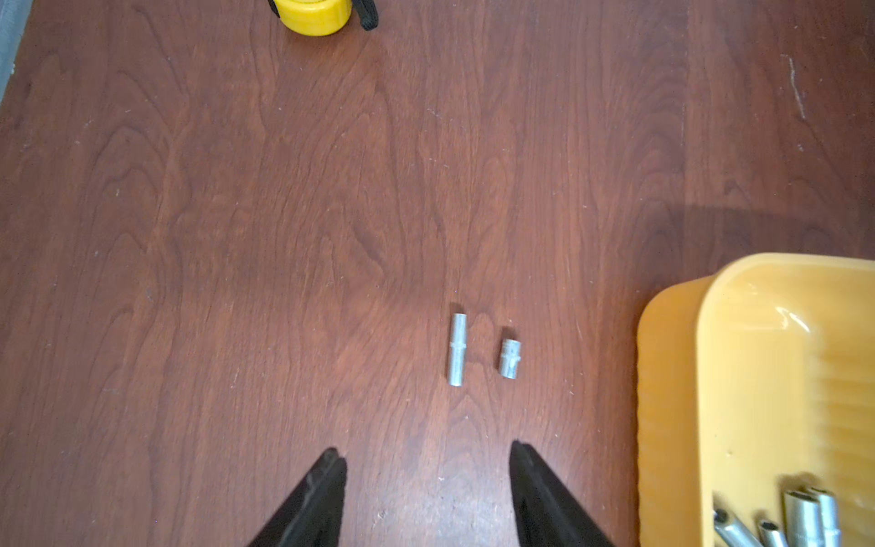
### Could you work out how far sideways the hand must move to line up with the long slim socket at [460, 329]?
Should be 1.9 cm to the right.

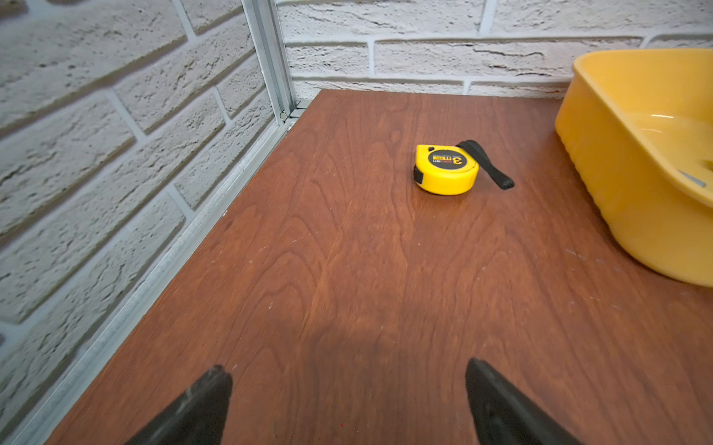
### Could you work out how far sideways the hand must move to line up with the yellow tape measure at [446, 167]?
Should be 8.7 cm to the right.

